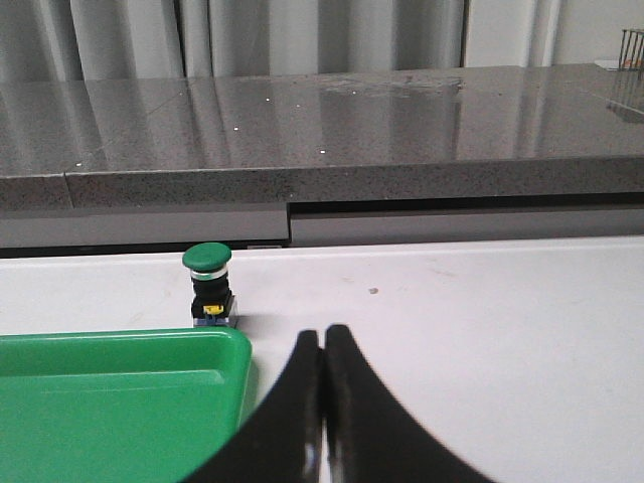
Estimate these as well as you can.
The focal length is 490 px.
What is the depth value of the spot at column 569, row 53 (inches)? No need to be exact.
42
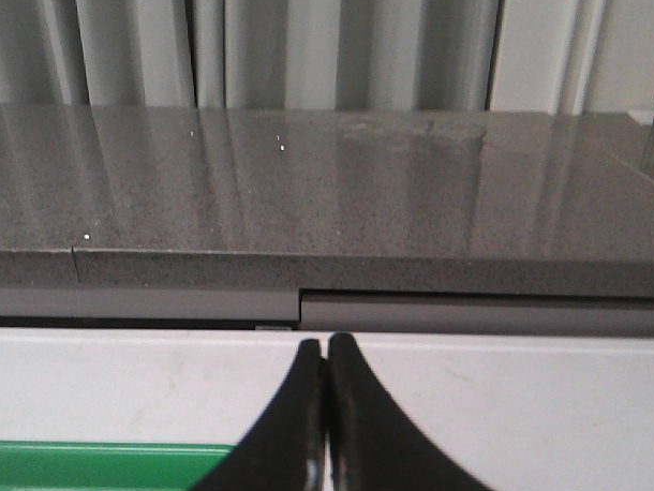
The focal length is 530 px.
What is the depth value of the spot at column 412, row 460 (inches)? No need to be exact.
3
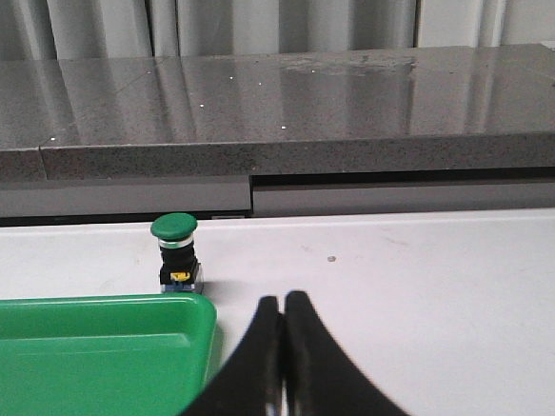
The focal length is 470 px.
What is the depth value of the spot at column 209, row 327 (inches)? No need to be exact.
14
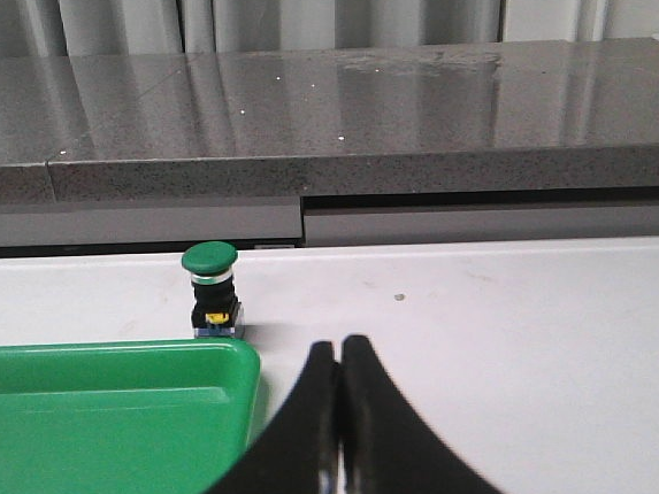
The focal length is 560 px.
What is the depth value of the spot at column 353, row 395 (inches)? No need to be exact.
4
